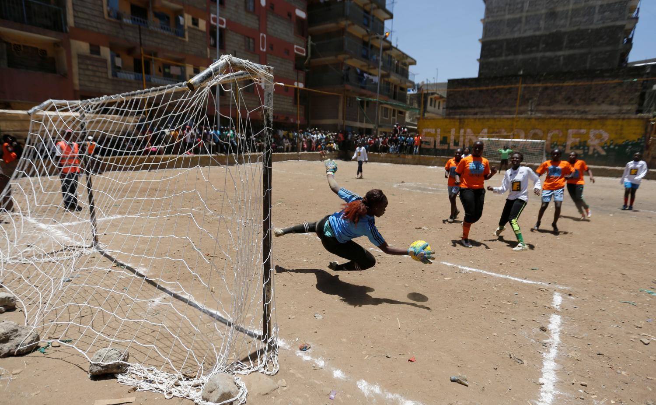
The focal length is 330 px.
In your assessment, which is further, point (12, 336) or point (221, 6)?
point (221, 6)

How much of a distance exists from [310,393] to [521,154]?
543cm

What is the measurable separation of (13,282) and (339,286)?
3746mm

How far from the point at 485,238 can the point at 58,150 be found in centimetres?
812

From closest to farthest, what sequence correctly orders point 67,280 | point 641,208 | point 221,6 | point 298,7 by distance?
point 67,280
point 641,208
point 221,6
point 298,7

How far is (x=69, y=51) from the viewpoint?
17.6 metres

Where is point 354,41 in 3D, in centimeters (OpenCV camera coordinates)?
(256, -1586, 3288)

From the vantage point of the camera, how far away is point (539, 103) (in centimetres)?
2475

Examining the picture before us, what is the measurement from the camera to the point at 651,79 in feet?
62.5

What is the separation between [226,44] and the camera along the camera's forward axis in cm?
2544

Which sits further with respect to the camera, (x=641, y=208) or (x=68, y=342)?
(x=641, y=208)

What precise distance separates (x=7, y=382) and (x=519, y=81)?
2907 centimetres

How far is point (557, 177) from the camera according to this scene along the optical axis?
6.85 metres

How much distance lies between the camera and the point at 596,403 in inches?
93.2

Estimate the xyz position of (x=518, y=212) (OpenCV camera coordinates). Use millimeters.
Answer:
(3339, 176, 5848)

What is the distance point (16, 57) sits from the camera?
55.3ft

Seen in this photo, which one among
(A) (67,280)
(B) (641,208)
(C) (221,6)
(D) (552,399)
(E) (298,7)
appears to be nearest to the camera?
(D) (552,399)

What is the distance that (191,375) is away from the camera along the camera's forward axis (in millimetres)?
2551

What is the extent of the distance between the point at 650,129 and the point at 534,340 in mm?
20467

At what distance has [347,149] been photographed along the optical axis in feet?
80.6

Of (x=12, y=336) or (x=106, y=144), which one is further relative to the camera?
(x=106, y=144)

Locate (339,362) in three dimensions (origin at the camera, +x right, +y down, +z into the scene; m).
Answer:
(0.09, 1.31, 2.73)

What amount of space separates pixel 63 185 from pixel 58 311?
5.51 m
